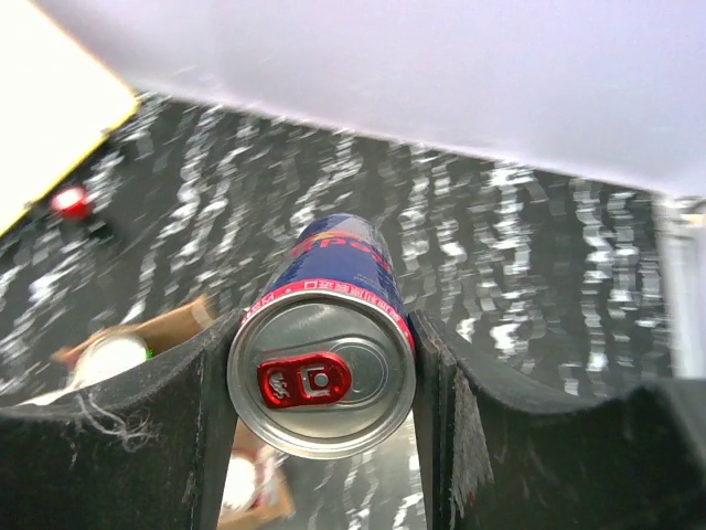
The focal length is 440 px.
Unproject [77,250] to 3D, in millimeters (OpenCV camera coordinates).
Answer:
(-375, -26, 584)

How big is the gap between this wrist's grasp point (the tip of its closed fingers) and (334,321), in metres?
0.032

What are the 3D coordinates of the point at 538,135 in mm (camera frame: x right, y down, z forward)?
(276, -200, 644)

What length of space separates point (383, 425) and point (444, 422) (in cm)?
2.8

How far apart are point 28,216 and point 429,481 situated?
2.250ft

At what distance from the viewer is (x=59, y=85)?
607mm

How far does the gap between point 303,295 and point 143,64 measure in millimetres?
727

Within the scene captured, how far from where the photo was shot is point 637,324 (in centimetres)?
59.3

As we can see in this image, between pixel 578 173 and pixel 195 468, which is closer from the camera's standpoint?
pixel 195 468

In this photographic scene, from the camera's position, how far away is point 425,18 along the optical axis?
0.522 meters

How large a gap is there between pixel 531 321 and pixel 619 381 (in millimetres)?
132

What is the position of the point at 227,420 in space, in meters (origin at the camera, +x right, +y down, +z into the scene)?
(-0.035, 0.041, 0.118)

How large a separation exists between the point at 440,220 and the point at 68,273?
1.693ft

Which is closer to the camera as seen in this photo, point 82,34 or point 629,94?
point 629,94

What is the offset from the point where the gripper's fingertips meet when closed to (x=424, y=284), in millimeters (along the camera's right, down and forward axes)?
(105, 4, 448)

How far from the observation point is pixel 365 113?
0.672 meters

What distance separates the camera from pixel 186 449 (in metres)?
0.089

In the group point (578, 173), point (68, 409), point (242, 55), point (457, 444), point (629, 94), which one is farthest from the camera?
point (578, 173)

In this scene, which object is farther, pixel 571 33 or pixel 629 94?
pixel 629 94

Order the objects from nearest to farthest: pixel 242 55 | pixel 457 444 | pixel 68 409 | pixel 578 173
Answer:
pixel 68 409
pixel 457 444
pixel 242 55
pixel 578 173

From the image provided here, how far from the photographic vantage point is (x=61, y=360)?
524mm

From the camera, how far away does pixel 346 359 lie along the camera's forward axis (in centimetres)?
11.7

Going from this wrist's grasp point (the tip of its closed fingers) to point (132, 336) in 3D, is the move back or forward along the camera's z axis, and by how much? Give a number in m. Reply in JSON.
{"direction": "forward", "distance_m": 0.252}

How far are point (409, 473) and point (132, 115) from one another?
659 mm

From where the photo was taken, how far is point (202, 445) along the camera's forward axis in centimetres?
9.8

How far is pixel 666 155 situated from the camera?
0.627m

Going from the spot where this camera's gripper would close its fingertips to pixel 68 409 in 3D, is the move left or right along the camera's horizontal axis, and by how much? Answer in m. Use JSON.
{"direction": "left", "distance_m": 0.035}
